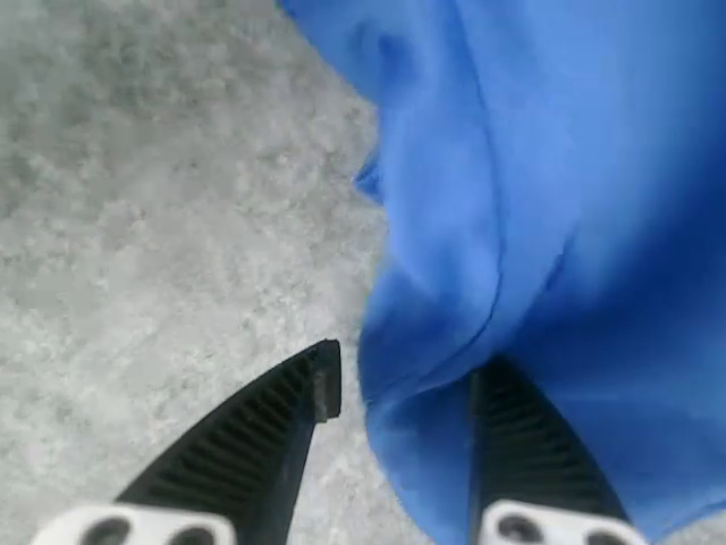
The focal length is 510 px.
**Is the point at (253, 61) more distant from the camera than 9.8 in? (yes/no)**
No

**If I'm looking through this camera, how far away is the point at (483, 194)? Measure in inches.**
4.2 in

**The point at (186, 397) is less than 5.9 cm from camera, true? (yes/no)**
No

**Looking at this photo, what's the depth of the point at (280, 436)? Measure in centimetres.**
9.7 cm

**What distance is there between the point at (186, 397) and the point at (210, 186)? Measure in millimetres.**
62 mm

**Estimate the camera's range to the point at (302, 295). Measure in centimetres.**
13.0 cm

